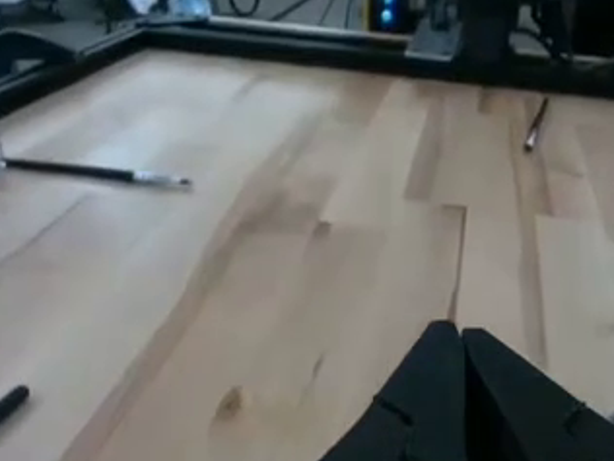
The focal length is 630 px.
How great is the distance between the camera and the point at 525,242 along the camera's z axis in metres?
0.360

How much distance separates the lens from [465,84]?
2.060 feet

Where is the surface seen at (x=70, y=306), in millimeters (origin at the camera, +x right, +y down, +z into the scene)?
(-107, 35, 311)

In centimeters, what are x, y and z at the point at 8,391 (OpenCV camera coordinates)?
(-11.4, 6.3, 26.3)

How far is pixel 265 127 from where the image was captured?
0.518 metres

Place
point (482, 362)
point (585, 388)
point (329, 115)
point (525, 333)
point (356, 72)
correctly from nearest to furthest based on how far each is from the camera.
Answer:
point (482, 362)
point (585, 388)
point (525, 333)
point (329, 115)
point (356, 72)

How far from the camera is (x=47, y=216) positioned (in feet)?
1.268

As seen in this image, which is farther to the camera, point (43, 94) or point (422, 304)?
point (43, 94)

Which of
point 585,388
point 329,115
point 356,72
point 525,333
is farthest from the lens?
point 356,72

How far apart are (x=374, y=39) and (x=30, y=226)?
0.448 meters

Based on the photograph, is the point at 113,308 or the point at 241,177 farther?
the point at 241,177

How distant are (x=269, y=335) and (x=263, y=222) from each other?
10.4cm

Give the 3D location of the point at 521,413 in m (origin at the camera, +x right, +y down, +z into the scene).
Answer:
(0.025, 0.021, 0.070)

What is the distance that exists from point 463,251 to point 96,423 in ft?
0.675

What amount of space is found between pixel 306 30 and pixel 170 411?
58.4cm

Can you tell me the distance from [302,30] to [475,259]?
484 millimetres

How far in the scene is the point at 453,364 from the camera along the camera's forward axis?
0.085m

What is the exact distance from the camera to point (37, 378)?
0.269 metres

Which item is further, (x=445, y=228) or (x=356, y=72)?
(x=356, y=72)

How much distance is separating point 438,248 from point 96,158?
249 mm

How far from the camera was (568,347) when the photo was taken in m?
0.276

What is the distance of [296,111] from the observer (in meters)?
0.548

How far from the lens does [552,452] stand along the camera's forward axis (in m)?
0.061
